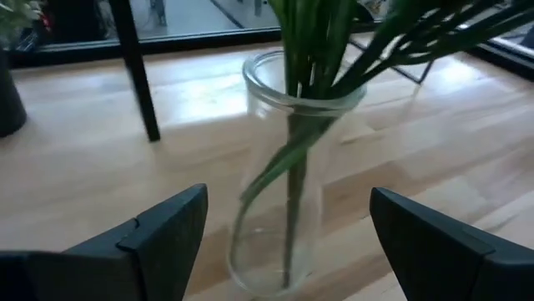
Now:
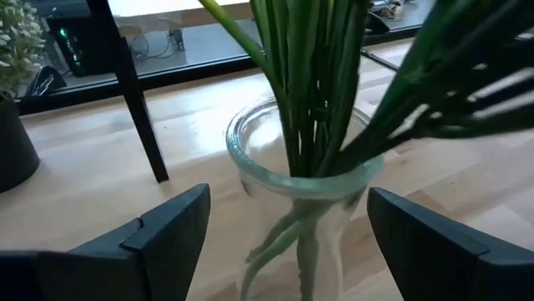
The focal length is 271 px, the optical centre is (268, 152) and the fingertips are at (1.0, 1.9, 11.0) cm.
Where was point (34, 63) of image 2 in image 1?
[34, 10]
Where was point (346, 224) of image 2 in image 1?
[328, 184]
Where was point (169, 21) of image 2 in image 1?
out of view
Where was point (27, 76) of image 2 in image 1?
[27, 23]
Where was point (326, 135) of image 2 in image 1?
[320, 79]
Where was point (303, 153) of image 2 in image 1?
[301, 92]
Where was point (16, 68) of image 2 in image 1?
[16, 14]
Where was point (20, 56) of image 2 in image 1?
[19, 1]
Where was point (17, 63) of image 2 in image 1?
[17, 9]
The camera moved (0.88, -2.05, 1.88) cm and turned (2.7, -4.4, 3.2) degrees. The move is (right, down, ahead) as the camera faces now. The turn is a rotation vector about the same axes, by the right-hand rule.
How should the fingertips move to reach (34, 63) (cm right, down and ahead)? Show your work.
Match in image 1: (34, 10)
Lens distortion: small
Corrected for the turn = (34, 10) rotated by (-2.7, 4.4, -3.2) degrees = (66, 45)
Shift in x = 66 − 34 = 32 px
Pixels from centre = 66 − 268 = -202 px
Depth = (focal length × move right − pixels from centre × move ahead) ÷ shift = (271 × 0.88 − (-202) × 1.88) ÷ 32 = (238.48 − (-379.76)) ÷ 32 = 618.24 ÷ 32 = 19.3 cm
Right of the camera ≈ -16.9 cm
Down from the camera ≈ -6.5 cm
From the fingertips = (right, down, depth) − fingertips = (-16.9, -6.5, 19.3) − (1.0, 1.9, 11.0) = (-17.9, -8.4, 8.3) cm
Would the fingertips close on that exact spot? no
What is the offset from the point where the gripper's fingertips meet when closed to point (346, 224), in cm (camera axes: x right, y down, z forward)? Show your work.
Match in image 1: (328, 184)
Lens distortion: small
Corrected for the turn = (328, 184) rotated by (-2.7, 4.4, -3.2) degrees = (353, 194)
Shift in y = 194 − 224 = -30 px
Pixels from centre = 194 − 152 = 42 px
Depth = (focal length × move down − pixels from centre × move ahead) ÷ shift = (271 × (-2.05) − 42 × 1.88) ÷ (-30) = (-555.55 − 78.96) ÷ (-30) = -634.51 ÷ (-30) = 21.2 cm
Right of the camera = (x − centre x) × depth ÷ focal length = (346 − 268) × 21.2 ÷ 271 = 6.1 cm
Down from the camera = (y − centre y) × depth ÷ focal length = (224 − 152) × 21.2 ÷ 271 = 5.6 cm
From the fingertips = (right, down, depth) − fingertips = (6.1, 5.6, 21.2) − (1.0, 1.9, 11.0) = (5.1, 3.7, 10.2) cm
Would the fingertips close on that exact spot? no
